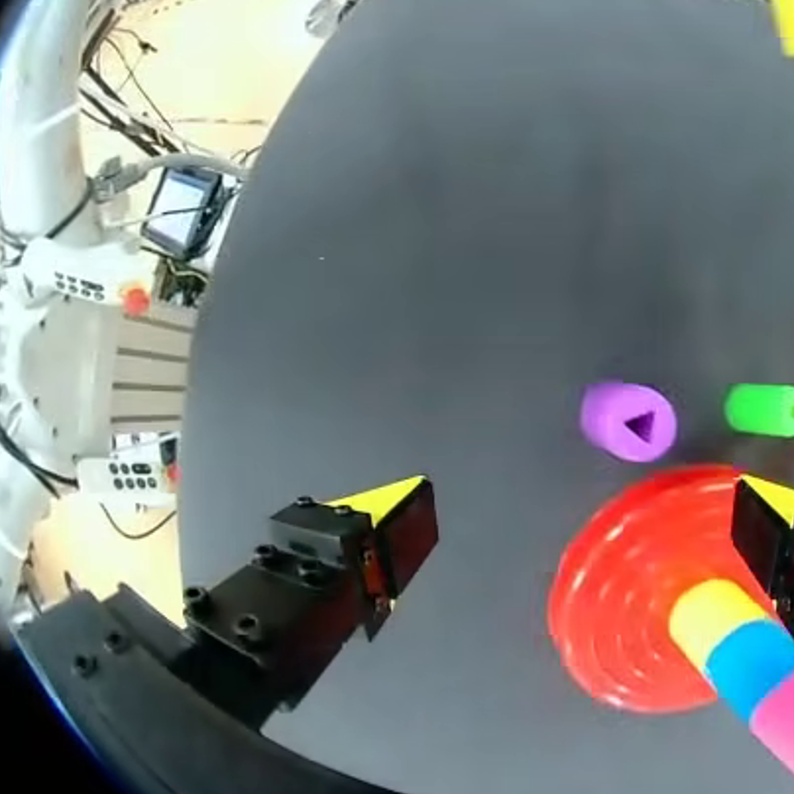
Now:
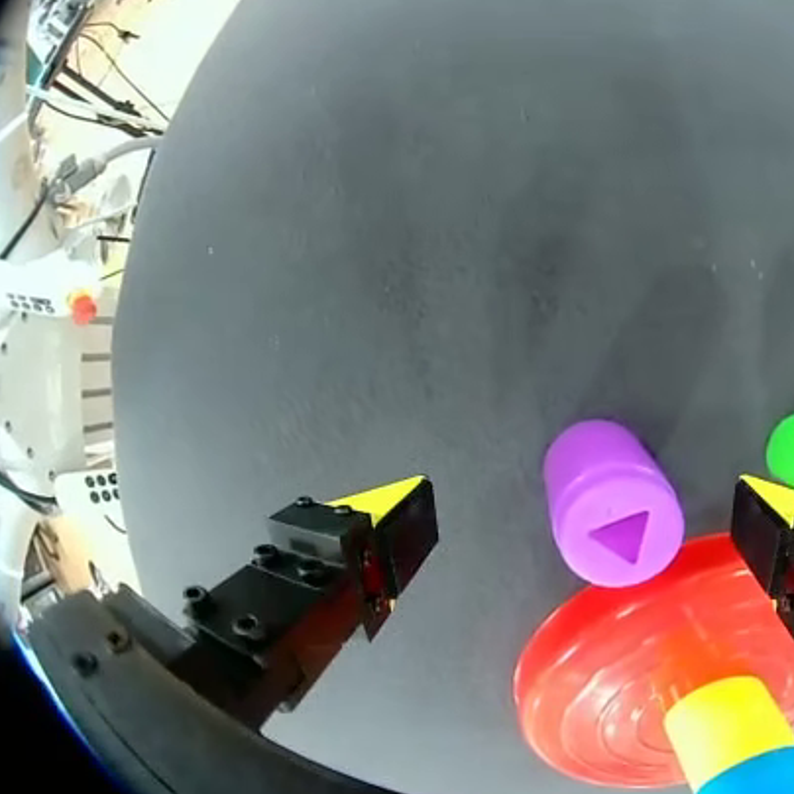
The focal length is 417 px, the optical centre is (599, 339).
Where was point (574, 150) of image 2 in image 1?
[604, 213]
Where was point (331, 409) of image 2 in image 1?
[433, 375]
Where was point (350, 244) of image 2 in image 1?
[454, 263]
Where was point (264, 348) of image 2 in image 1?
[376, 332]
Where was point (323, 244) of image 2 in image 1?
[431, 261]
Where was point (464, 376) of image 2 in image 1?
[534, 352]
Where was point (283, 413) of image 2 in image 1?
[390, 379]
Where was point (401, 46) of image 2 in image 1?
[482, 124]
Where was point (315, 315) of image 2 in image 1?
[424, 309]
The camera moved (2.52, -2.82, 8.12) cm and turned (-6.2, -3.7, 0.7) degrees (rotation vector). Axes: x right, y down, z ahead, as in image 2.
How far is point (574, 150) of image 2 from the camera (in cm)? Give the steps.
Same point in image 1: (604, 213)
Lens distortion: too large to triangulate
Depth ≈ 13.8 cm
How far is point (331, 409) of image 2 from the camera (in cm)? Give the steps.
Same point in image 1: (433, 375)
Lens distortion: too large to triangulate
Depth ≈ 12.7 cm
